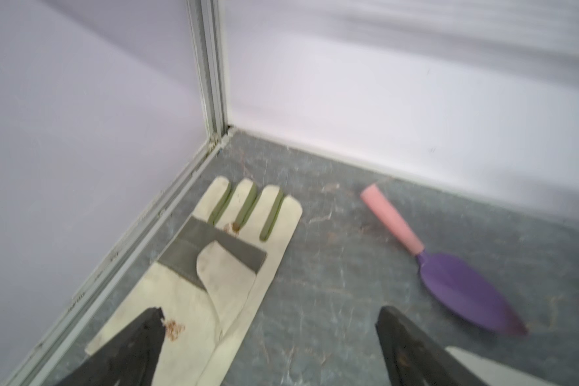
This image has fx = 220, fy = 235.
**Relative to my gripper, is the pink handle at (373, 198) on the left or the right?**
Right, that's it.

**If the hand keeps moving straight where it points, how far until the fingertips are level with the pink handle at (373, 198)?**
It's 21.5 cm.

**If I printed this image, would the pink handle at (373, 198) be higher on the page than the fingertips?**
Yes.

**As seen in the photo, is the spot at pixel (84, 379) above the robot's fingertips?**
No.

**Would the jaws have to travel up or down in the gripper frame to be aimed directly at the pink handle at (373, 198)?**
Go down.

